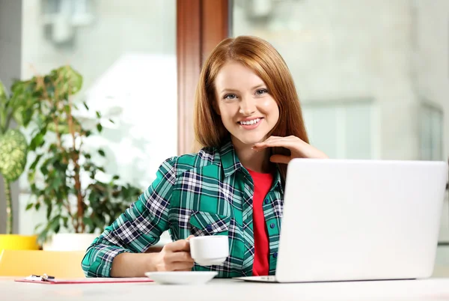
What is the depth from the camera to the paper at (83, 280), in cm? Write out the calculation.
Edges: (15, 279), (152, 281)
Real size parallel to the image plane: about 24.2 cm
Size in the image = sqrt((152 - 15)^2 + (281 - 279)^2) = 137 px
Focal length: about 960 px
Depth = focal length * real size / size in the image = 960 * 24.2 / 137 = 169.6 cm
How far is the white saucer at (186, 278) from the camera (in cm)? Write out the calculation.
Edges: (145, 275), (216, 275)
Real size parallel to the image plane: about 11.5 cm
Size in the image = 216 - 145 = 71 px
Depth = focal length * real size / size in the image = 960 * 11.5 / 71 = 155.5 cm
